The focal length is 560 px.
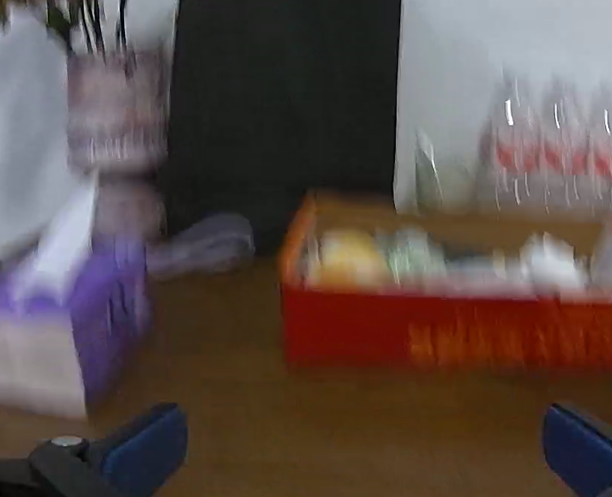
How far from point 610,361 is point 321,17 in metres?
0.43

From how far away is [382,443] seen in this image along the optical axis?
12.22 inches

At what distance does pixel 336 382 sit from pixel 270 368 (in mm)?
50

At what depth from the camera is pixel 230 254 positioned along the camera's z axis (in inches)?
23.51

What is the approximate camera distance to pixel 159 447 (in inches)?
4.69

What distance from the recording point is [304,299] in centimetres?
36.9

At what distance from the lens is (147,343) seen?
1.402 ft

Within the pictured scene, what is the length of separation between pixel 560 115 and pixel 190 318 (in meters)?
0.48

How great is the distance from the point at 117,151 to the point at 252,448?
427 mm

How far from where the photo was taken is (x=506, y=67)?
25.02 inches

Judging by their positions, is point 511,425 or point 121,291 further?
point 121,291

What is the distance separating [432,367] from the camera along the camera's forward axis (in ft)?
1.24

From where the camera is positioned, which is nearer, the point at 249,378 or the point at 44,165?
the point at 249,378

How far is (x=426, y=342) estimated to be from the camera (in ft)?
1.22

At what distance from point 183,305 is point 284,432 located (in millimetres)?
207

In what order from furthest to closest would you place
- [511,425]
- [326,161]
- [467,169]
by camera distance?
[467,169]
[326,161]
[511,425]

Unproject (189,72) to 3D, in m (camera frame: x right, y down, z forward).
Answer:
(-0.130, -0.192, 0.583)

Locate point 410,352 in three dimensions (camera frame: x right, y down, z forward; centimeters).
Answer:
(7.1, 7.1, 37.4)

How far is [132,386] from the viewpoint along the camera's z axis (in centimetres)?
36.5

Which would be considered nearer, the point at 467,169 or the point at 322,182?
the point at 322,182

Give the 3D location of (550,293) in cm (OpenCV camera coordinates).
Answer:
(16.5, 3.0, 35.2)

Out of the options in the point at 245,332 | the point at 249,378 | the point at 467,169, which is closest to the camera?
the point at 249,378

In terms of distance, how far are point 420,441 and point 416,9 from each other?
52.3cm
